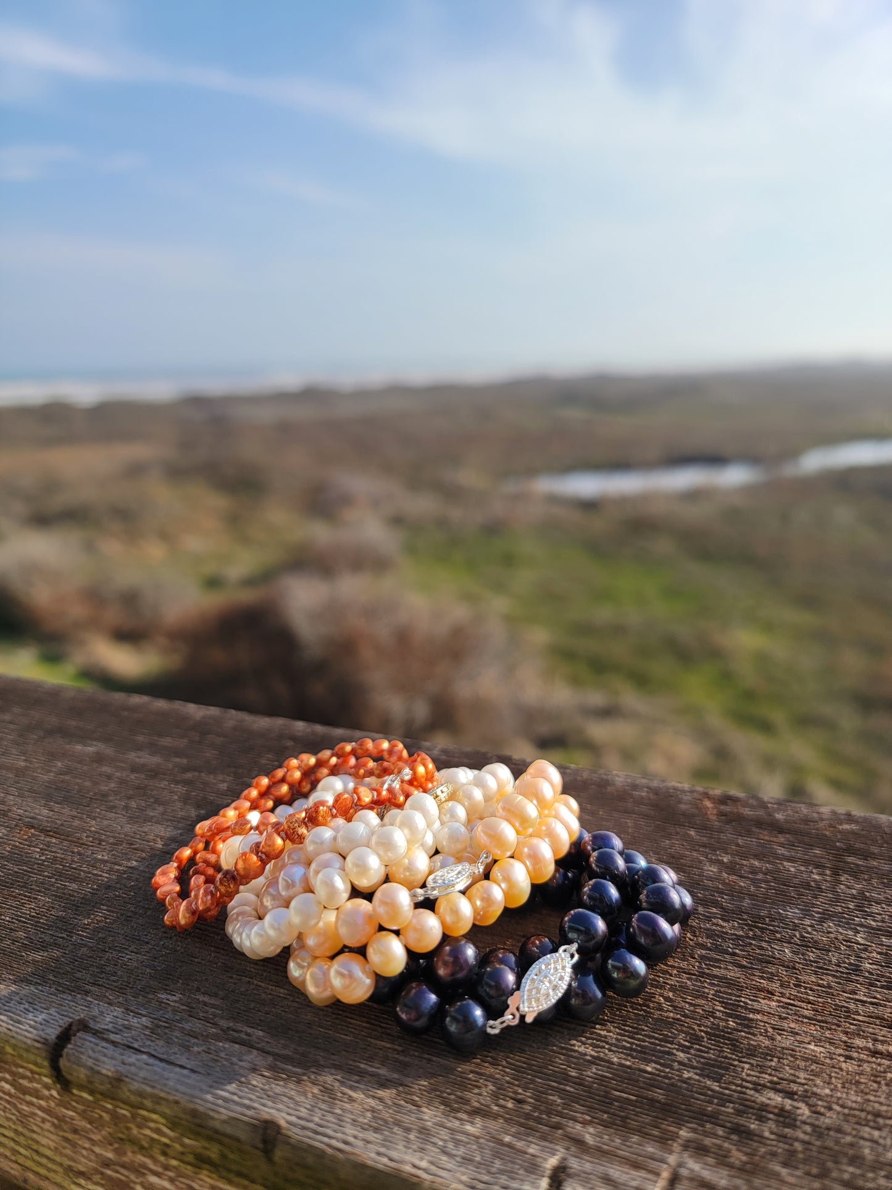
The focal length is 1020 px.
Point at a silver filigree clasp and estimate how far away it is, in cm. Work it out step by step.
Position in the image: (539, 988)
Endpoints: (496, 1032), (577, 947)
Span in the image = sqrt((577 - 496)^2 + (1032 - 947)^2) = 117 px
Actual span: about 1.8 cm
Distance from the camera = focal length * actual span / span in the image = 1020 * 1.8 / 117 = 15.7 cm
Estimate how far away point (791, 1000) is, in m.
0.160
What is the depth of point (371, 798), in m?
0.187
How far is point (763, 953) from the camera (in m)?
0.169
